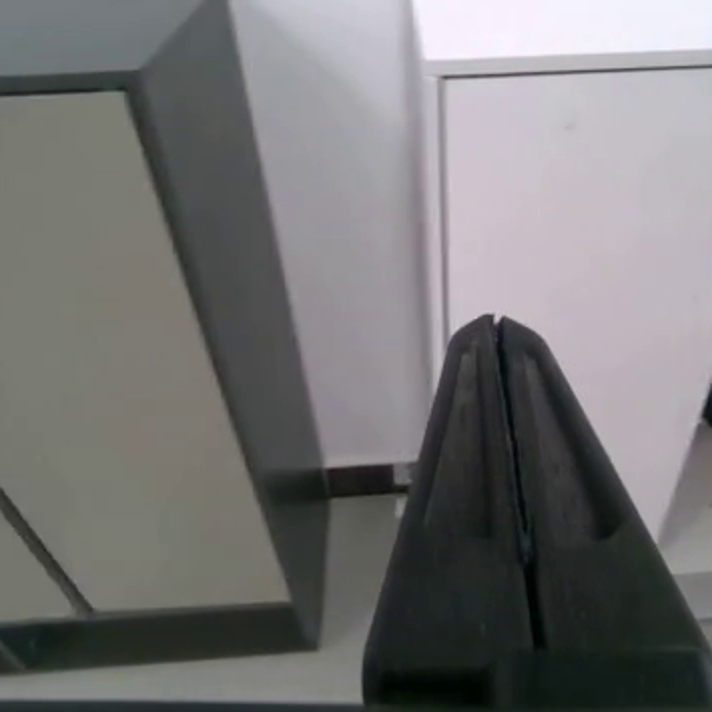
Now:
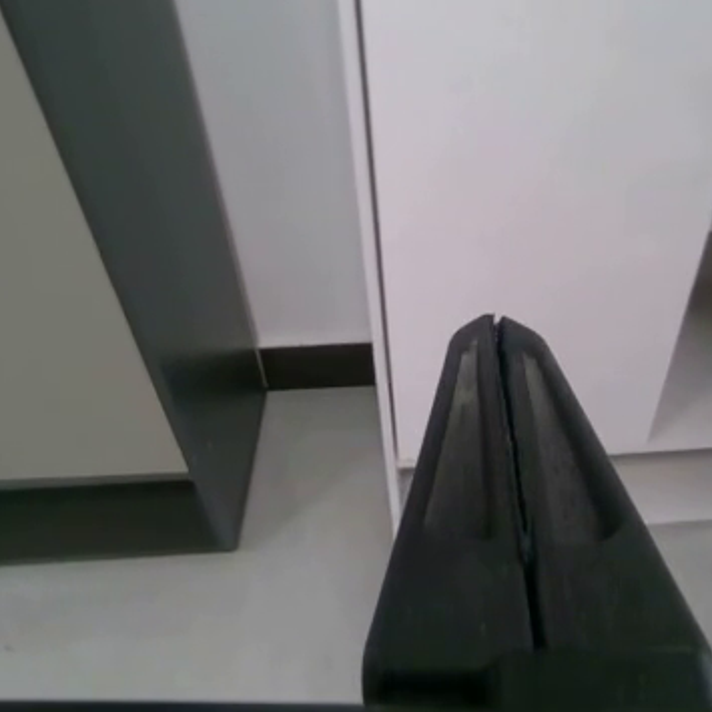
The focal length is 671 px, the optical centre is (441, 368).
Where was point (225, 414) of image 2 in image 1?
[311, 542]
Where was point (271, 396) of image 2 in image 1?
[334, 502]
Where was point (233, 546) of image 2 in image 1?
[316, 644]
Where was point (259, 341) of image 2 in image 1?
[326, 461]
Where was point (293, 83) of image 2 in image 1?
[367, 290]
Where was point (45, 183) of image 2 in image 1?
[223, 447]
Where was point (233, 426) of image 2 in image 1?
[315, 547]
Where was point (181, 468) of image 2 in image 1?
[288, 600]
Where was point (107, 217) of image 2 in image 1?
[259, 456]
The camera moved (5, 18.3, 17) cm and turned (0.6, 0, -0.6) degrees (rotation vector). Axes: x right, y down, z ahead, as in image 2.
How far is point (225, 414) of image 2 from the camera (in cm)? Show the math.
Same point in image 1: (311, 542)
Lens distortion: small
Corrected for the turn = (311, 542) rotated by (-0.6, 0, 0.6) degrees = (309, 548)
Parallax in y = 548 - 414 = 134 px
Pixels from centre = 548 - 368 = 180 px
Depth = (focal length · move down - pixels from centre · move ahead) / parallax = (671 · 18.3 - 180 · 17) / 134 = (12279.3 - 3060) / 134 = 9219.3 / 134 = 68.8 cm
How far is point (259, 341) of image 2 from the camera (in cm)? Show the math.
Same point in image 1: (326, 461)
Lens distortion: small
Corrected for the turn = (326, 461) rotated by (-0.6, 0, 0.6) degrees = (325, 467)
Parallax in y = 467 - 341 = 126 px
Pixels from centre = 467 - 368 = 99 px
Depth = (focal length · move down - pixels from centre · move ahead) / parallax = (671 · 18.3 - 99 · 17) / 126 = (12279.3 - 1683) / 126 = 10596.3 / 126 = 84.1 cm
